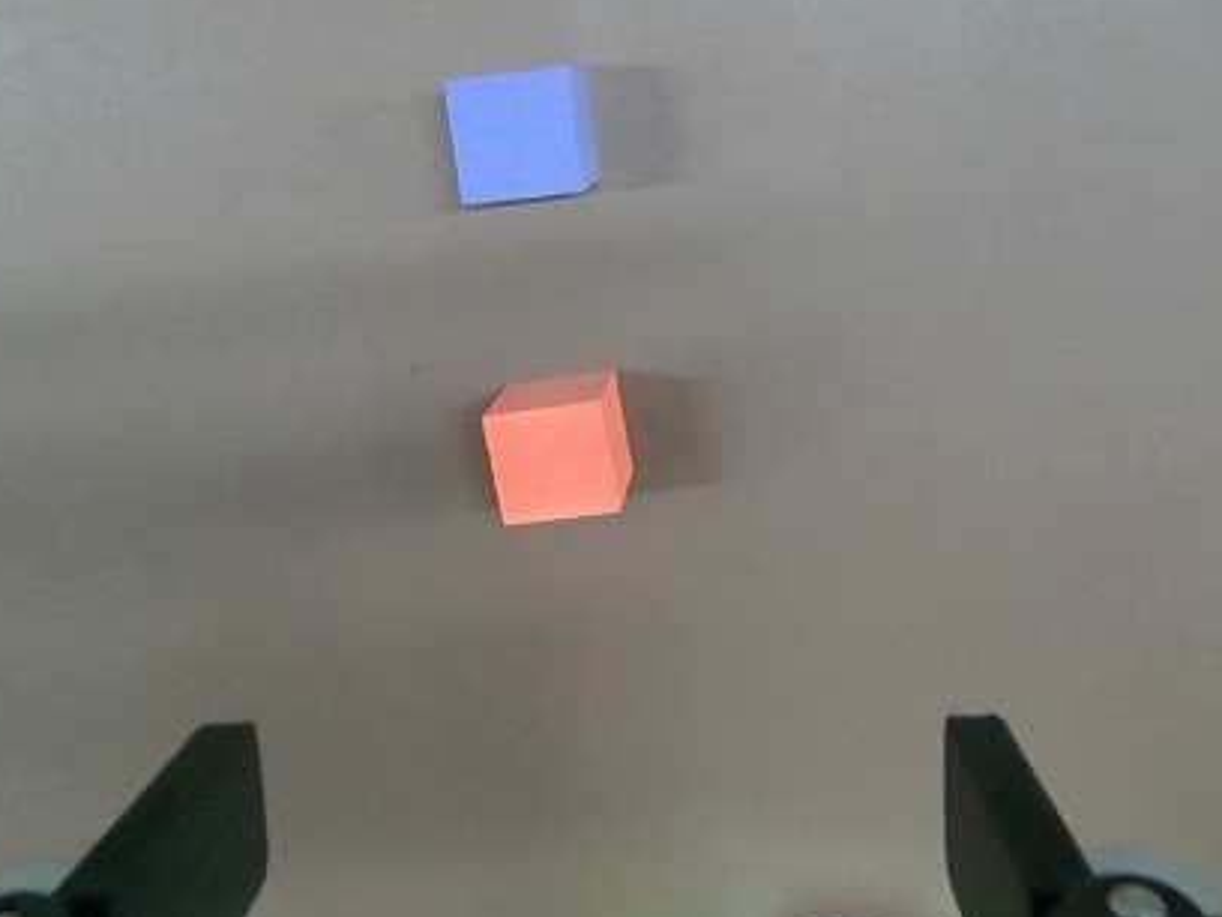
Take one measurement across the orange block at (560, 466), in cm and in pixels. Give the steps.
Real size: about 7.5 cm
Opposite edges: (548, 378), (568, 518)
Size in the image = sqrt((568 - 548)^2 + (518 - 378)^2) = 141 px
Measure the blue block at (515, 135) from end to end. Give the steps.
Real size: about 6.6 cm
Opposite edges: (454, 143), (591, 127)
Size in the image = sqrt((591 - 454)^2 + (143 - 127)^2) = 138 px
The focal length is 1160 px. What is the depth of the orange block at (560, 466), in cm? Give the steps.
Depth = focal length * real size / size in the image = 1160 * 7.5 / 141 = 61.7 cm
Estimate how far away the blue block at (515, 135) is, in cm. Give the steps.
Depth = focal length * real size / size in the image = 1160 * 6.6 / 138 = 55.5 cm
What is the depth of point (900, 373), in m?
0.627
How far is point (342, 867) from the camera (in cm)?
72.6
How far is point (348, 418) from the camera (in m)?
0.655
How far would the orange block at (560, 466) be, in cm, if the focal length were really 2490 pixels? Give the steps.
Depth = focal length * real size / size in the image = 2490 * 7.5 / 141 = 132.4 cm
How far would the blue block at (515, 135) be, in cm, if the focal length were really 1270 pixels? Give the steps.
Depth = focal length * real size / size in the image = 1270 * 6.6 / 138 = 60.7 cm
